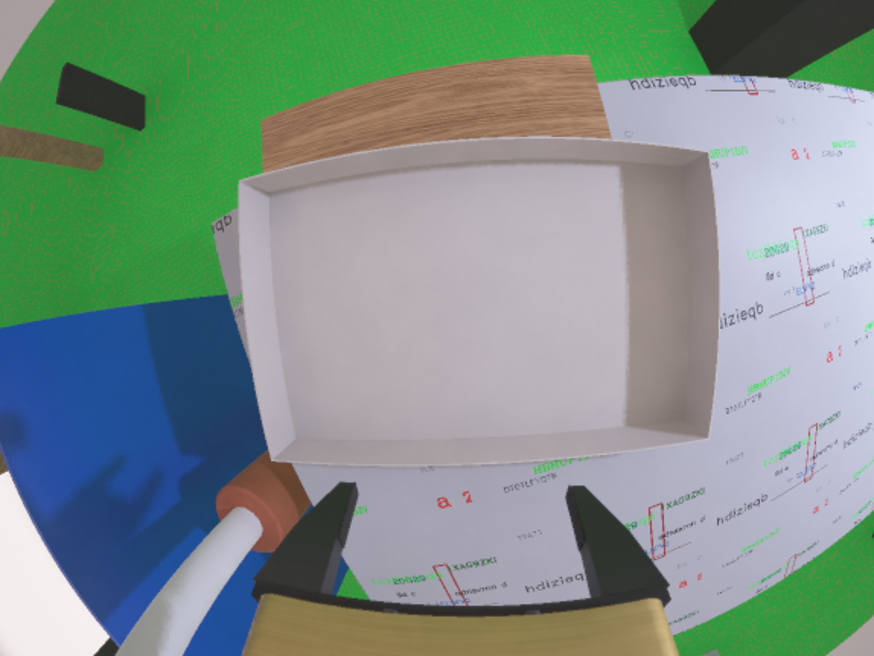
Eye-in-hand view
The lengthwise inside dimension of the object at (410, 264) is 36.2 centimetres.
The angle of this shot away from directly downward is 10 degrees.
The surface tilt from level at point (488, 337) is 0 degrees.
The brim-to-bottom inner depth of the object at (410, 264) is 4.6 centimetres.
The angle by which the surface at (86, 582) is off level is 90 degrees.
